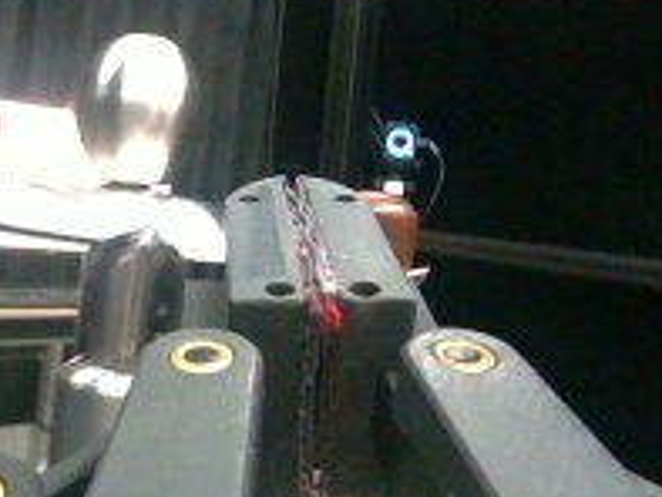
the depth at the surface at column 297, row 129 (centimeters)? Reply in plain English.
From where the picture was taken, the surface at column 297, row 129 is about 159 cm away.
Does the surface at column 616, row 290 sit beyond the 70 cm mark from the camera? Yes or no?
yes
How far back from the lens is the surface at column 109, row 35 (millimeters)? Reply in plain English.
The distance between the lens and the surface at column 109, row 35 is 2171 mm.
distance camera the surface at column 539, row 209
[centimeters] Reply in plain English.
The z-distance from the camera to the surface at column 539, row 209 is 137 cm.
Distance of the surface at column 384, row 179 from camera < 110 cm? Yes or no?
no
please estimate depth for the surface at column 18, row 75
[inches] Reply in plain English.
From the viewpoint of this photo, the surface at column 18, row 75 is 78 in away.
